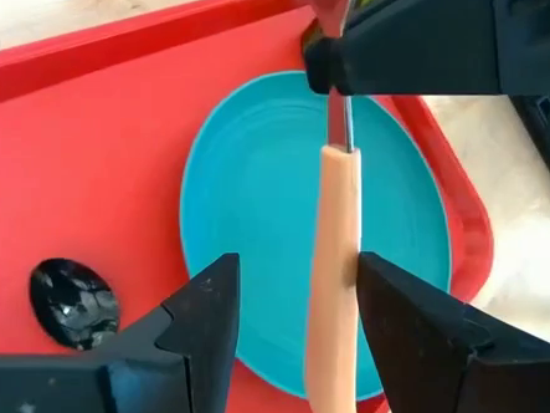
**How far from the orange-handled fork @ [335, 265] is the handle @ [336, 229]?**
1.0 cm.

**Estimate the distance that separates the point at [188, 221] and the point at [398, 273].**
18.3 cm.

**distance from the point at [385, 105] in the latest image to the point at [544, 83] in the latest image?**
34.8 cm.

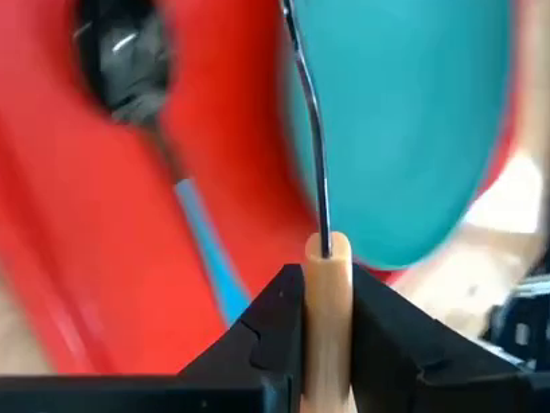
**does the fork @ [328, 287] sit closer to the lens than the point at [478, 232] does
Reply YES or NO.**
YES.

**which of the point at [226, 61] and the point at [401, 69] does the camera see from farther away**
The point at [401, 69].

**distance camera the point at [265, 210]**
24.3 cm.

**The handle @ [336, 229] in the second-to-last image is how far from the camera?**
10.5 cm.

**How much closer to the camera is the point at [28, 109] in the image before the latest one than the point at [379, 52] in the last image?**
3.8 cm.

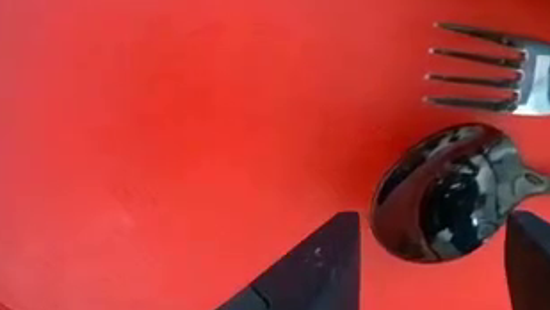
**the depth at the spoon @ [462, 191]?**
15.4 cm.

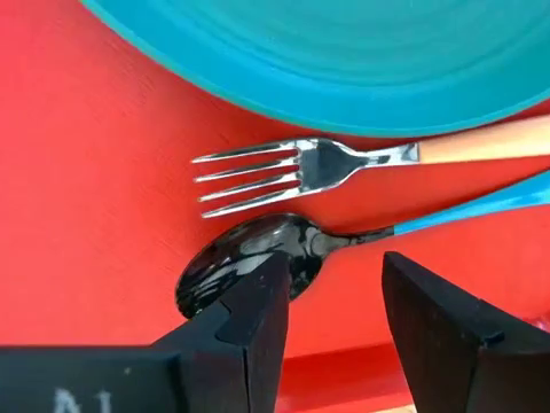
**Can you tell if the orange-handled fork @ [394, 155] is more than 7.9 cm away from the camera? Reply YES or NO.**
YES.

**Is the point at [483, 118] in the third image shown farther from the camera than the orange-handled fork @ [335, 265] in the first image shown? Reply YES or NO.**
YES.

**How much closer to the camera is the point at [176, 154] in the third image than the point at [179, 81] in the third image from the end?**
3.6 cm.

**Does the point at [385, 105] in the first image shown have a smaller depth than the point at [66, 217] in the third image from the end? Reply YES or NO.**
NO.

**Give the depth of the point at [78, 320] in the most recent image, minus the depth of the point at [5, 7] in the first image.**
-10.0 cm.

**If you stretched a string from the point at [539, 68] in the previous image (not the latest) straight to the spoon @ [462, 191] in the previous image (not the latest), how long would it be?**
5.0 cm.

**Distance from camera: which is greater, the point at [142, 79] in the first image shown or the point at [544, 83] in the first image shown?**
The point at [142, 79] in the first image shown.

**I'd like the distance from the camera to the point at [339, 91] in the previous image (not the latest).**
15.8 cm.

